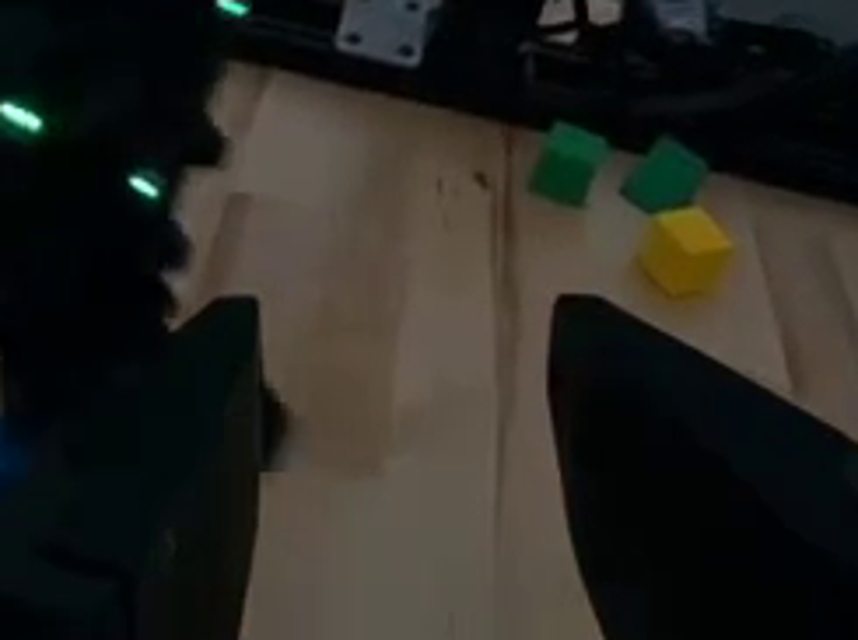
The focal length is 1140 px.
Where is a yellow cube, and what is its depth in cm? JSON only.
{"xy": [684, 243], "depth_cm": 55.5}
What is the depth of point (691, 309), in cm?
56.1
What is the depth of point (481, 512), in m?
0.443
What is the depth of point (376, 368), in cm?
49.2
